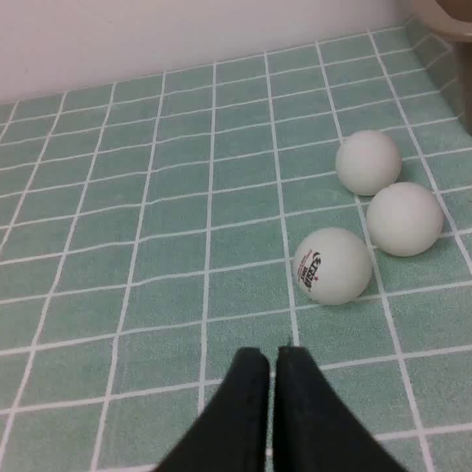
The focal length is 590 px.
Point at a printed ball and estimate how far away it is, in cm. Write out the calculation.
Location: (332, 266)
Edge pixels: (326, 227), (339, 304)
Size in pixels = √((339 - 326)² + (304 - 227)²) = 78 px
Actual size ≈ 4.0 cm
Depth = focal length × actual size / size in pixels = 590 × 4.0 / 78 = 30.3 cm
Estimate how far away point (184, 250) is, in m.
0.360
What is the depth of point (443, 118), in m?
0.430
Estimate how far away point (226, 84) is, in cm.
51.8
